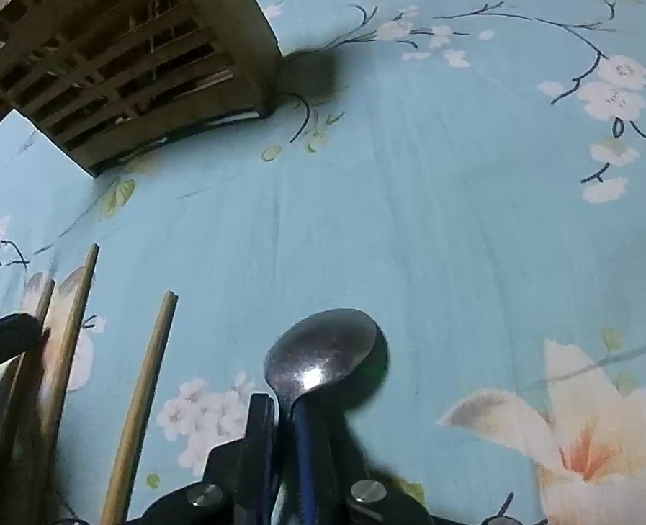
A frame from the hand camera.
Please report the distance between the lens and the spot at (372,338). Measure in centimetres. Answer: Close to 12.8 centimetres.
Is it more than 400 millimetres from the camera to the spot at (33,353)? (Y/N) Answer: N.
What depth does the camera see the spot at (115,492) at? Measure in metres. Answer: The spot at (115,492) sits about 0.130 metres away.
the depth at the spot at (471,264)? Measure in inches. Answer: 5.2 inches.
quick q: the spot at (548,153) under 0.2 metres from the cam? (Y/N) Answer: Y.
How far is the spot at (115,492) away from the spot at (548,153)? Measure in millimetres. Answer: approx 196 millimetres
